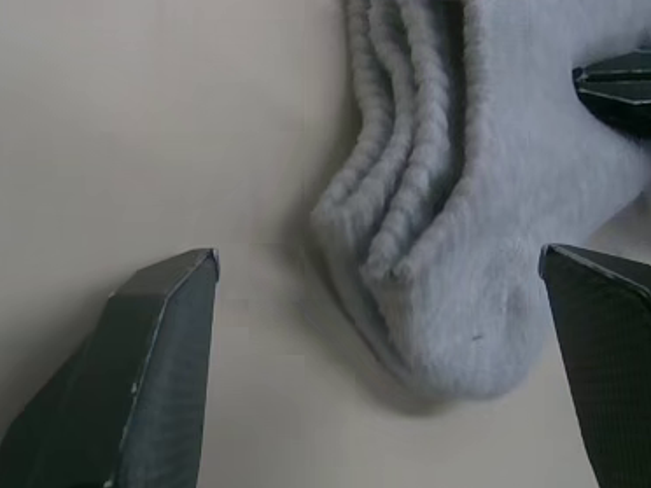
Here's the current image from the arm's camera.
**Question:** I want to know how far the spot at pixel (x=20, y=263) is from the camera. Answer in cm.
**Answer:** Somewhere near 8.6 cm.

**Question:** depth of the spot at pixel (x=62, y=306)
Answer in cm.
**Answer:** The camera is 8.9 cm from the spot at pixel (x=62, y=306).

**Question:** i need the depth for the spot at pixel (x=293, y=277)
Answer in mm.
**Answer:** Maybe 117 mm.

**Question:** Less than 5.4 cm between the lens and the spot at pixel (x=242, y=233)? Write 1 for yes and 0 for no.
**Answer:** 0

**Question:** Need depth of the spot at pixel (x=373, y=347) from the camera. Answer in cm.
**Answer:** The camera is 12.6 cm from the spot at pixel (x=373, y=347).

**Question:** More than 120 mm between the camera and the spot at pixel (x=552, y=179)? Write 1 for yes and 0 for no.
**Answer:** 1

